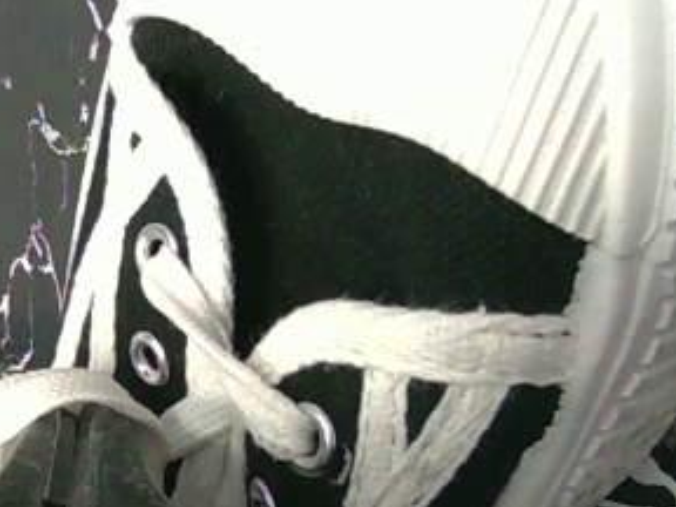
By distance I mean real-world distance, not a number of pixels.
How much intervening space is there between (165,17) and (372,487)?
0.065 meters

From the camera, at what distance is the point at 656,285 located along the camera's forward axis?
0.354 ft

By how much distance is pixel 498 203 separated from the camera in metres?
0.104

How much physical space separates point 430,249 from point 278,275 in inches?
0.96

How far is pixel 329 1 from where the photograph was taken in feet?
0.369

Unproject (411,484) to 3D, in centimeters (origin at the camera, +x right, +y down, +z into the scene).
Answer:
(0.8, 2.5, 11.3)

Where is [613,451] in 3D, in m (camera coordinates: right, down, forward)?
(0.031, 0.023, 0.125)

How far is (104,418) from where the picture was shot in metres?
0.130

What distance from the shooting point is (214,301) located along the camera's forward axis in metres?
0.133

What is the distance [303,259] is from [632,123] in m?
0.040

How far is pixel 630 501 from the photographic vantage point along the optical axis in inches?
5.90

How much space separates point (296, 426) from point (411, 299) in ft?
0.069

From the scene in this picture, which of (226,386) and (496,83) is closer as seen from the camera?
(496,83)

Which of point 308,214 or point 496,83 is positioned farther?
point 308,214

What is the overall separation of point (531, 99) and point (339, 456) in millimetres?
44

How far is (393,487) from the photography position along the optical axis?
4.48 inches

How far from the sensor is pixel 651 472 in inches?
5.78

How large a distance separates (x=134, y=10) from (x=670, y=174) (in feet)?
0.240

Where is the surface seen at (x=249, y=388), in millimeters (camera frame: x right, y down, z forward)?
(-11, 16, 122)

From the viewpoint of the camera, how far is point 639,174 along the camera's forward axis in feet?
0.330
